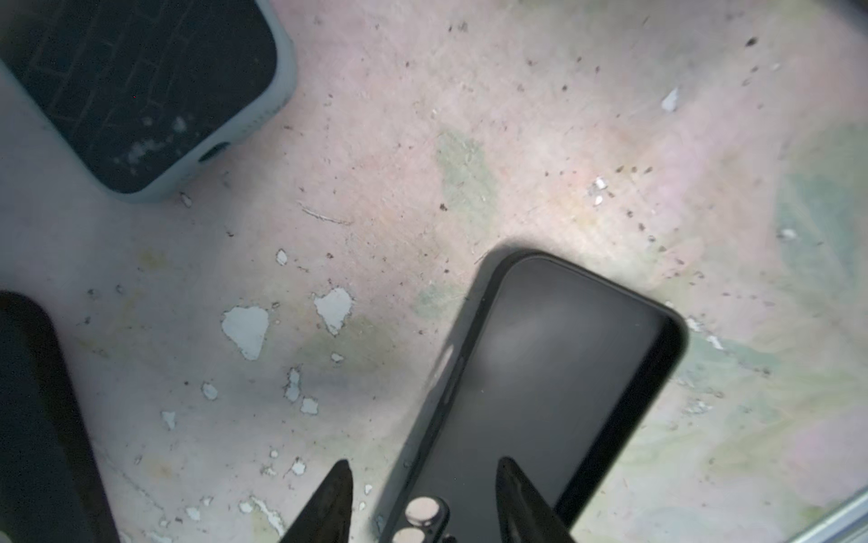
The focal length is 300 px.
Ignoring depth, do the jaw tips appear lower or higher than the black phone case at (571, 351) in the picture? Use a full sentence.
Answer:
The jaw tips are lower in the picture.
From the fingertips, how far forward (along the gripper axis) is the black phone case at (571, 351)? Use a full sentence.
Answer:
The axial distance from the jaws to the black phone case at (571, 351) is 3.4 cm.
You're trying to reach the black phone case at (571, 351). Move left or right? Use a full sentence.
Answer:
Horizontally, the black phone case at (571, 351) is offset from the gripper to the right.
